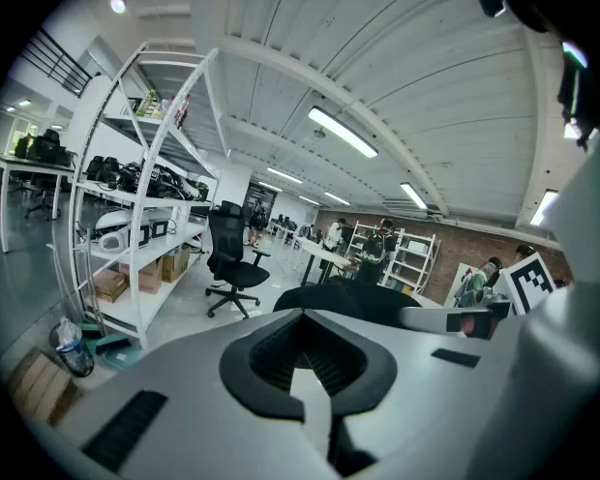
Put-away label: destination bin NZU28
What's farther from the viewpoint: the surface at x=414, y=227 or the surface at x=195, y=311?
Answer:
surface at x=414, y=227
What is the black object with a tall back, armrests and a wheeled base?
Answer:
An office chair
How far from the camera would you say the point near x=351, y=301 is in m?
Answer:
0.19
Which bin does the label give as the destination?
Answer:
Bin NZU28
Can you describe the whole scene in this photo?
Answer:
This is a fisheye view of a large indoor workspace with a white ceiling, long ceiling lights and a brick wall at the back. A white shelving unit holding boxes and equipment stands on the left, with a black office chair beside it. Several people are standing around in the background, and black gripper fingers show in the foreground.
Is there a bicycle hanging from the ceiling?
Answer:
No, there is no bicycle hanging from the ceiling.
